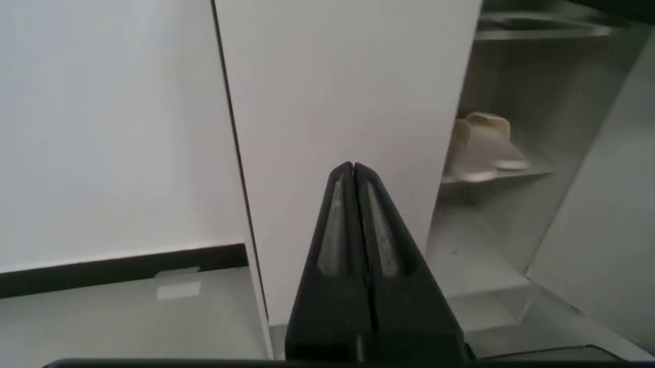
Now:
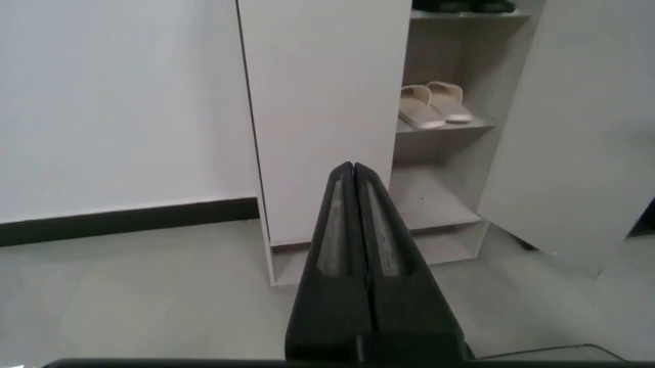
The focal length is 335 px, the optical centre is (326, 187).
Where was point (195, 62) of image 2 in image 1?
[172, 88]
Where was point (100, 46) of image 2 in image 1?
[45, 68]
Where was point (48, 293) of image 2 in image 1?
out of view
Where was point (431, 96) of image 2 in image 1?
[471, 133]
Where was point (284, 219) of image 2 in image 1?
[285, 295]
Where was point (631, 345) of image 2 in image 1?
out of view
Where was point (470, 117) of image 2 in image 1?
[525, 163]
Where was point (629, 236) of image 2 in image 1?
out of view
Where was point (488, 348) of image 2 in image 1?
out of view
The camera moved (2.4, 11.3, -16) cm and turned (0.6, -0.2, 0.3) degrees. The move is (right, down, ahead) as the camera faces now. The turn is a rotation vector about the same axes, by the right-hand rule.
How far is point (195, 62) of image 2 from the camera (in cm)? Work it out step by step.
In image 1: (172, 88)
Lens distortion: small
Corrected for the turn = (172, 88) rotated by (-0.6, 0.2, -0.3) degrees = (173, 93)
Shift in y = 93 - 62 = 31 px
Pixels from centre = 93 - 187 = -94 px
Depth = (focal length * move down - pixels from centre * move ahead) / shift = (335 * 11.3 - (-94) * (-16)) / 31 = (3785.5 - 1504) / 31 = 2281.5 / 31 = 73.6 cm
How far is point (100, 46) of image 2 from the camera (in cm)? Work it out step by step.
In image 1: (45, 68)
Lens distortion: small
Corrected for the turn = (45, 68) rotated by (-0.6, 0.2, -0.3) degrees = (47, 74)
Shift in x = 47 - 100 = -53 px
Pixels from centre = 47 - 326 = -279 px
Depth = (focal length * move right - pixels from centre * move ahead) / shift = (335 * 2.4 - (-279) * (-16)) / (-53) = (804 - 4464) / (-53) = -3660 / (-53) = 69.1 cm
